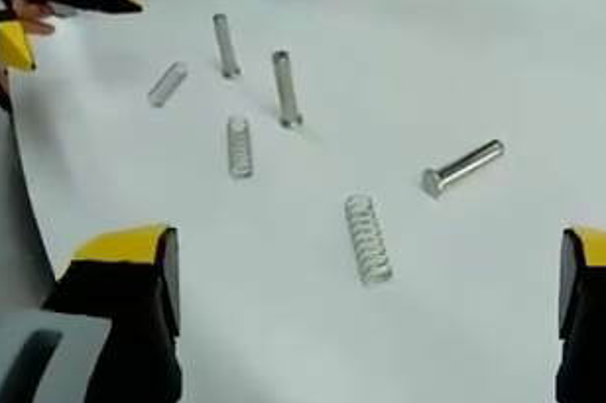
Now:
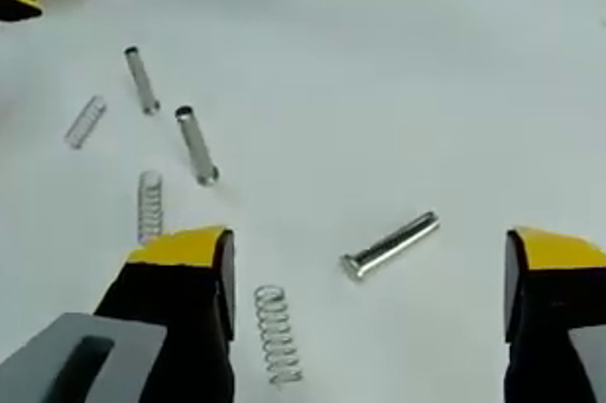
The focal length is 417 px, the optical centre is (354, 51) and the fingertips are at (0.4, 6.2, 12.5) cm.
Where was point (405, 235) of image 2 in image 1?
[477, 156]
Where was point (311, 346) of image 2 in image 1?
[397, 251]
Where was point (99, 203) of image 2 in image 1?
[187, 145]
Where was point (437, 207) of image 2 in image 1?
[500, 137]
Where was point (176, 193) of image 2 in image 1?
[261, 136]
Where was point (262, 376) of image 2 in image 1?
[355, 277]
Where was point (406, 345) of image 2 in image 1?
[483, 244]
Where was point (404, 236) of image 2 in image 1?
[475, 157]
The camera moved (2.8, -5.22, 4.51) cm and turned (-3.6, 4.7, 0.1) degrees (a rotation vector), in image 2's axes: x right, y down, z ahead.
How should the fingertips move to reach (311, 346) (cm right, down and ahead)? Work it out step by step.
Match in image 1: (397, 251)
Lens distortion: too large to triangulate
Estimated depth ≈ 16.5 cm
Right of the camera ≈ -2.1 cm
Down from the camera ≈ 14.4 cm
From the fingertips = (right, down, depth) − fingertips = (-2.1, 14.4, 16.5) − (0.4, 6.2, 12.5) = (-2.5, 8.2, 4.0) cm
Between the fingers? no
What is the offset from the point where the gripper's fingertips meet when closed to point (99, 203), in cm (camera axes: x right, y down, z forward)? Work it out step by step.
Match in image 1: (187, 145)
Lens distortion: too large to triangulate
Estimated depth ≈ 23.4 cm
Right of the camera ≈ -17.6 cm
Down from the camera ≈ 10.5 cm
From the fingertips = (right, down, depth) − fingertips = (-17.6, 10.5, 23.4) − (0.4, 6.2, 12.5) = (-18.0, 4.3, 10.9) cm
Between the fingers? no
